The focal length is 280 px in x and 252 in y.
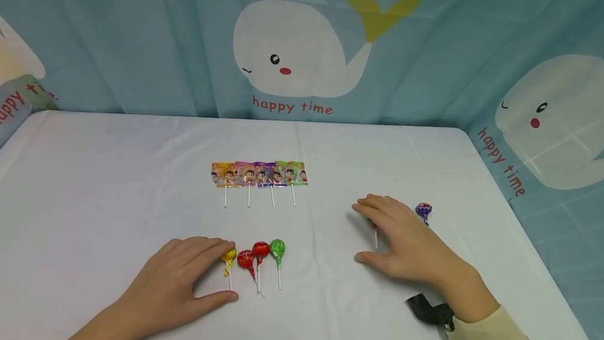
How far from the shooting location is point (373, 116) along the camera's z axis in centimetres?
67.1

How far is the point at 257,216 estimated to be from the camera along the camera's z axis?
0.496m

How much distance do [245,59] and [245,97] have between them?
10.4 cm

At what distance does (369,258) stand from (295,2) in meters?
0.463

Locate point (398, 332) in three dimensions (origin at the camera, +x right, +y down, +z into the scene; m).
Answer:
(0.139, 0.260, 0.415)

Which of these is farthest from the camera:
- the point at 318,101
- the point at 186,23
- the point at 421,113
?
the point at 421,113

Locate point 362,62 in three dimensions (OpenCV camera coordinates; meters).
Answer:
(0.113, -0.224, 0.511)

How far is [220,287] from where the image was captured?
1.380ft

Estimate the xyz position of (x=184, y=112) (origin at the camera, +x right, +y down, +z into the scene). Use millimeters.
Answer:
(-269, -146, 620)

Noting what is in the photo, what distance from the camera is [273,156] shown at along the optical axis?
579 millimetres

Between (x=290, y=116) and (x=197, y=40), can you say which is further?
(x=290, y=116)

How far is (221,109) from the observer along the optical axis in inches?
24.35

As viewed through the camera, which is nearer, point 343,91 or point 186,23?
point 186,23

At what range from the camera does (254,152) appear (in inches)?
22.96

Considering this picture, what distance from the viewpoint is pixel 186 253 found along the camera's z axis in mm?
382

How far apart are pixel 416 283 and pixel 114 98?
69.2 centimetres

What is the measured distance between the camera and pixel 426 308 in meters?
0.413

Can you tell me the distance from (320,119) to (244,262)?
39.3 cm

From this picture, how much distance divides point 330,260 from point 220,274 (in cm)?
17.7

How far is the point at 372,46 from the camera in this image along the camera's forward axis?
0.483 meters

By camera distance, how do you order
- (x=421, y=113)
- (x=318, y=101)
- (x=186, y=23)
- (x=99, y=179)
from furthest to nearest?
(x=421, y=113) → (x=318, y=101) → (x=99, y=179) → (x=186, y=23)

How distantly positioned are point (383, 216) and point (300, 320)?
8.31 inches

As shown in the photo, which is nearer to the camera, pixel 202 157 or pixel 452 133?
pixel 202 157
